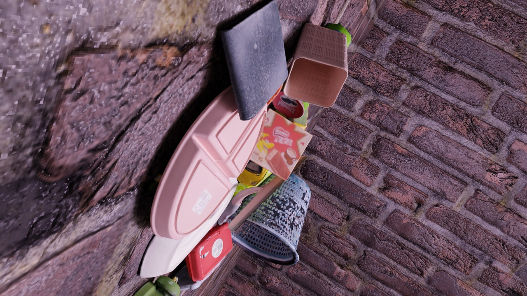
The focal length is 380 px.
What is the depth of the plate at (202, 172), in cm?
48.2
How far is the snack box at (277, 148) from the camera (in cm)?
68.0
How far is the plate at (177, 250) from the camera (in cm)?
64.5
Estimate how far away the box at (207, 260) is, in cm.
85.9
